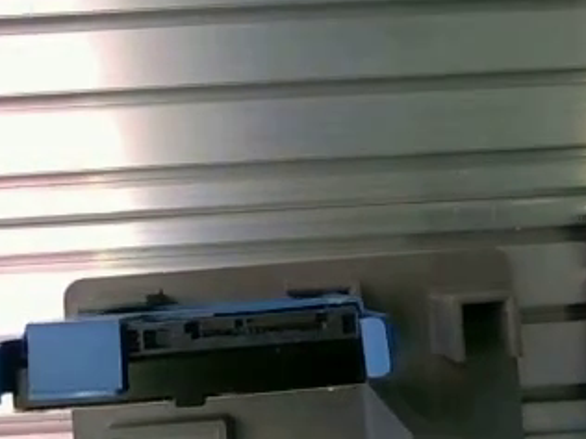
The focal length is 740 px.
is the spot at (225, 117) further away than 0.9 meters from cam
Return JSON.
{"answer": false}

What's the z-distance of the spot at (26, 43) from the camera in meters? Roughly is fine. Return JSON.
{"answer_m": 0.37}

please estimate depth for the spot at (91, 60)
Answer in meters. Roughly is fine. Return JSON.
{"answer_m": 0.37}

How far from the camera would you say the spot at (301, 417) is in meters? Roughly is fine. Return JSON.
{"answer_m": 0.35}

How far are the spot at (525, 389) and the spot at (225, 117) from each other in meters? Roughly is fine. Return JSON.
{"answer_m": 0.20}

